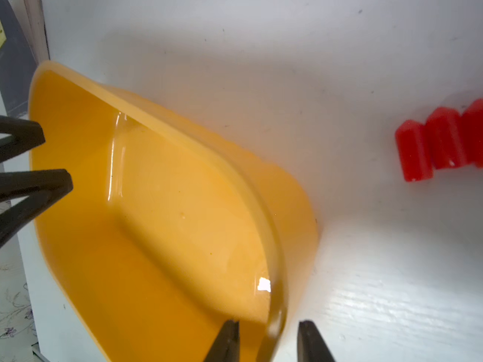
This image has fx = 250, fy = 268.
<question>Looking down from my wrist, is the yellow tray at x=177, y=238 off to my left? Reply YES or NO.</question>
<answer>YES.</answer>
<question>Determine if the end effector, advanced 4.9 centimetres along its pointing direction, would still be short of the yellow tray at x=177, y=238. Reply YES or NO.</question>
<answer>YES.</answer>
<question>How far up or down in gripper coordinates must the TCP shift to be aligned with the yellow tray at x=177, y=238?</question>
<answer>3.9 centimetres down.</answer>
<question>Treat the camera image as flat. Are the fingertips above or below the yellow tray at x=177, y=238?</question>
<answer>Below.</answer>
